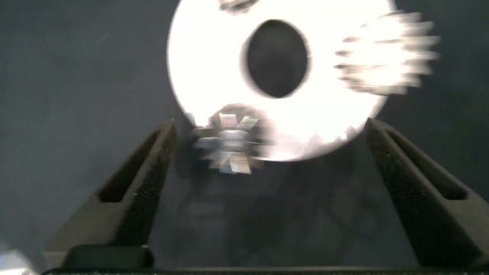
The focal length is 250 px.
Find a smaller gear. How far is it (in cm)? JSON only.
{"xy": [230, 141], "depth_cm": 15.5}
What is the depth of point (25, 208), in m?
0.20
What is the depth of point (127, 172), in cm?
8.9
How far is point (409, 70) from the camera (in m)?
0.15
